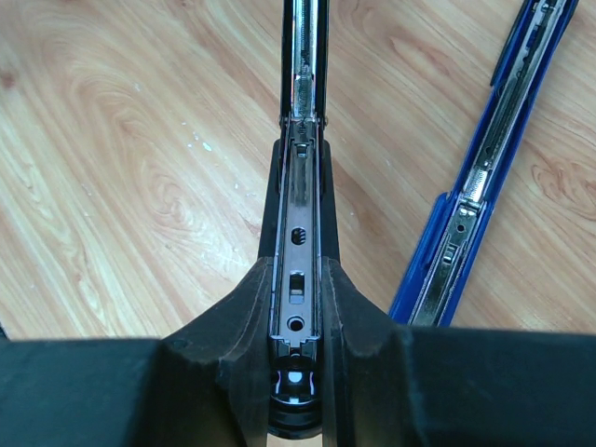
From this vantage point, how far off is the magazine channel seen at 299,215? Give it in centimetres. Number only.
14.3
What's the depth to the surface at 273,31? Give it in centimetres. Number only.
29.0
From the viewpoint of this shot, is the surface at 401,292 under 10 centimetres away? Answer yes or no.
no
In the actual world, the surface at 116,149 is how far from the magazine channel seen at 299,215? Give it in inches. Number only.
8.6
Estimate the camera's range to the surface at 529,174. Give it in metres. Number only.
0.242
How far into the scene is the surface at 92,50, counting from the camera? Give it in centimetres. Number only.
32.1
